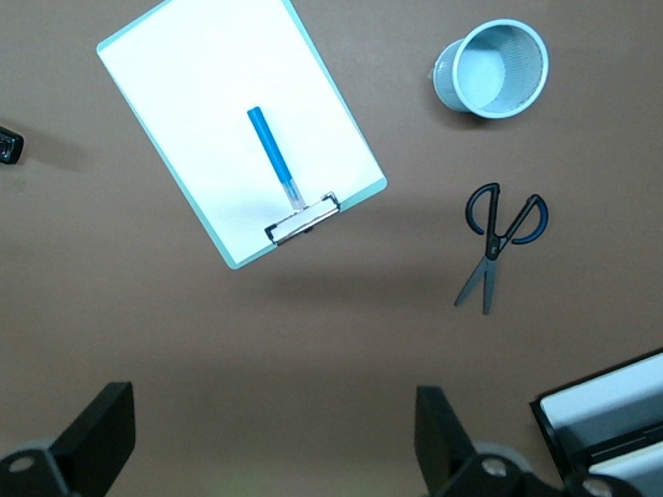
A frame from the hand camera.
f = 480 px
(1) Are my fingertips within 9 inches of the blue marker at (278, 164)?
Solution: No.
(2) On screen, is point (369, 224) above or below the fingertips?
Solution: Above.
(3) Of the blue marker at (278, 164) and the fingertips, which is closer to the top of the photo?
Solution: The blue marker at (278, 164).
